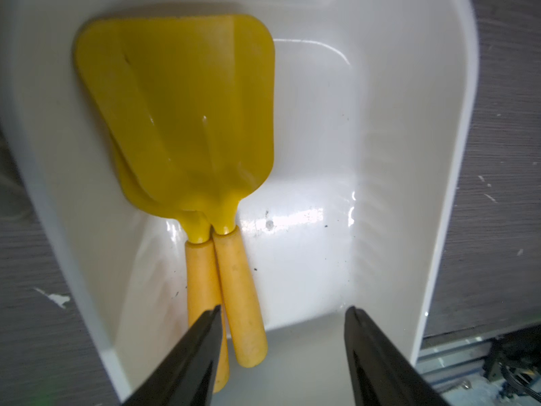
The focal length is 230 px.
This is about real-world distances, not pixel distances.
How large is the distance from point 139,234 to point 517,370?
0.477 m

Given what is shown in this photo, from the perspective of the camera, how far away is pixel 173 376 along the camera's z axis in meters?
0.066

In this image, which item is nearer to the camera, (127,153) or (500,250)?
(127,153)

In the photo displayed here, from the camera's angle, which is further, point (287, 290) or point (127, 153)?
point (287, 290)

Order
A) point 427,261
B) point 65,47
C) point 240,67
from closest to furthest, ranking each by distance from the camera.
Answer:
point 65,47 < point 240,67 < point 427,261

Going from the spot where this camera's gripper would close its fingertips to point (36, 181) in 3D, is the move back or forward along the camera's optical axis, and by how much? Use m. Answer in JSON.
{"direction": "back", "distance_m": 0.027}

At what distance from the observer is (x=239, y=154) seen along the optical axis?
0.114 meters

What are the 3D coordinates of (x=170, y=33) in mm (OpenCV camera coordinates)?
(-37, -59, 84)

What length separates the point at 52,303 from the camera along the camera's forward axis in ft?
0.490

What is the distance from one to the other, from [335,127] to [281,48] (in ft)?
0.180

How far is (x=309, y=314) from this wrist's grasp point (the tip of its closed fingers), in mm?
115

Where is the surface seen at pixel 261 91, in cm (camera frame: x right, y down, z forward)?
(-0.4, -4.8, 10.3)

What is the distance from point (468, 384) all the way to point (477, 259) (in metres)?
0.206

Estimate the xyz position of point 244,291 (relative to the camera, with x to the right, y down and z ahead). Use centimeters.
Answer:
(-1.6, 5.3, 14.7)

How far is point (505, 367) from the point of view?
29.1 centimetres

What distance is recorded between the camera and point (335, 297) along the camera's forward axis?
0.654 ft

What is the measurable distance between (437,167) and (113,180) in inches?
5.98

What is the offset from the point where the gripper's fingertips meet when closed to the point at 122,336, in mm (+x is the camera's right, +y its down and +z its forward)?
(-66, 5, 4)

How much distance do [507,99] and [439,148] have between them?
0.143 m

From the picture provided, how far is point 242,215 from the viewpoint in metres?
0.154

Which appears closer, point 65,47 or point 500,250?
point 65,47

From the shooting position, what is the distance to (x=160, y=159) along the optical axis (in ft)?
0.338

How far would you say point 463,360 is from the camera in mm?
290

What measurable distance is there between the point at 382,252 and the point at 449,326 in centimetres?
19.6

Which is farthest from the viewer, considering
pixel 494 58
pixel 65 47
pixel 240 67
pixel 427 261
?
pixel 494 58

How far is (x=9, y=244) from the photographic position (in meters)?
0.133

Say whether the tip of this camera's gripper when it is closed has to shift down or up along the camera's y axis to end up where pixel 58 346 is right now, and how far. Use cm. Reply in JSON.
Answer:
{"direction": "down", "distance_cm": 4.3}
